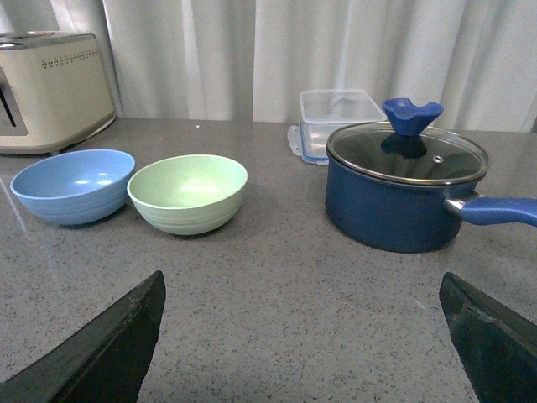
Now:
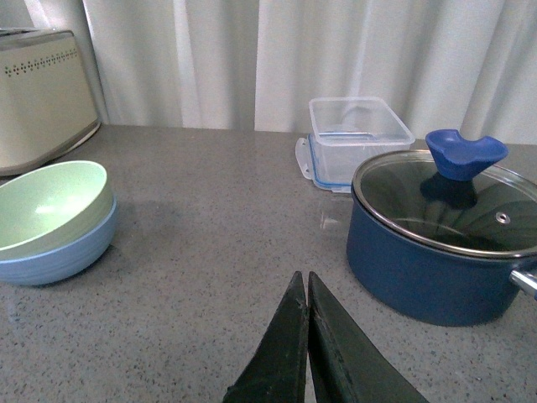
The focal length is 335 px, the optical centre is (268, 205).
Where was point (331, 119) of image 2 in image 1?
[320, 110]
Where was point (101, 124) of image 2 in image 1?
[116, 117]
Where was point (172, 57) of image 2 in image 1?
[180, 56]
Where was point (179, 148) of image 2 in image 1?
[186, 134]
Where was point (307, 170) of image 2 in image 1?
[296, 149]
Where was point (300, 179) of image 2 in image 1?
[291, 156]
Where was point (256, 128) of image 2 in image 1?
[254, 120]
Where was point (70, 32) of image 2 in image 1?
[93, 34]
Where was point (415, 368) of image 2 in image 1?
[373, 277]
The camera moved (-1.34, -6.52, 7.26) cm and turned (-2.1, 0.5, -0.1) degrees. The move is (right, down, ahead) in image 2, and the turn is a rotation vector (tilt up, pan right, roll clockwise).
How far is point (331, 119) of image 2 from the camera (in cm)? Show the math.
Match in image 1: (320, 110)
Lens distortion: small
Corrected for the turn = (320, 110) rotated by (2.1, -0.5, 0.1) degrees = (318, 97)
Disparity in y = 97 - 119 = -22 px
Pixels from centre = 97 - 205 = -108 px
Depth = (focal length * move down - pixels from centre * move ahead) / disparity = (335 * (-6.52) - (-108) * 7.26) / (-22) = (-2184.2 - (-784.08)) / (-22) = -1400.12 / (-22) = 63.6 cm
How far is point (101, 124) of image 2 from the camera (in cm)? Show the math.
Match in image 1: (116, 117)
Lens distortion: small
Corrected for the turn = (116, 117) rotated by (2.1, -0.5, 0.1) degrees = (111, 103)
Disparity in y = 103 - 124 = -21 px
Pixels from centre = 103 - 205 = -102 px
Depth = (focal length * move down - pixels from centre * move ahead) / disparity = (335 * (-6.52) - (-102) * 7.26) / (-21) = (-2184.2 - (-740.52)) / (-21) = -1443.68 / (-21) = 68.7 cm
